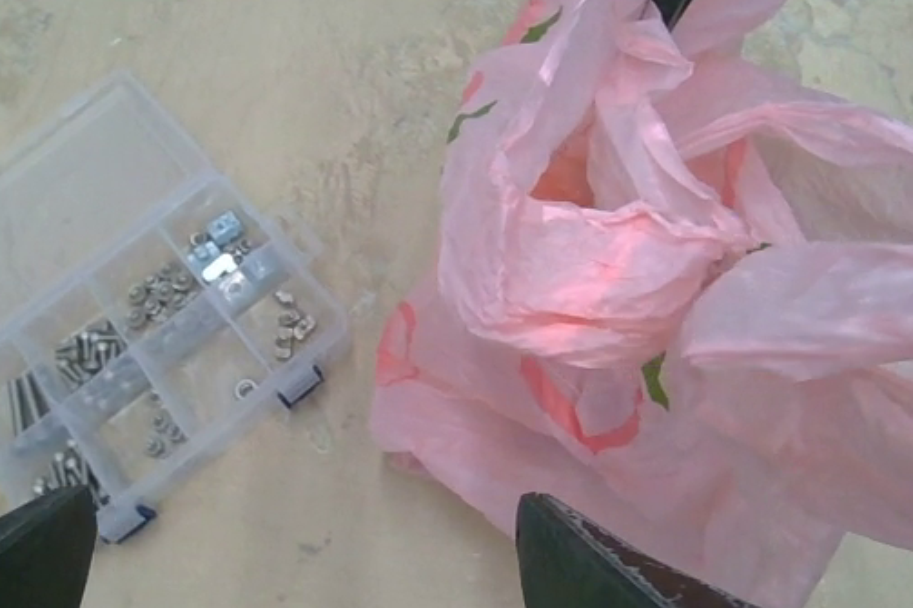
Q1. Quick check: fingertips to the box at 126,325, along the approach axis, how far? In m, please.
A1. It's 0.259m.

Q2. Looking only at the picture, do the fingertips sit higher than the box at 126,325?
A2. No.

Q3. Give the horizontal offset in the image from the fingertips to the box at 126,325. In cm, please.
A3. Should be 12.2cm to the left.

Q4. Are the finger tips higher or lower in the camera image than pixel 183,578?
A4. In the camera image, the finger tips appear higher than pixel 183,578.

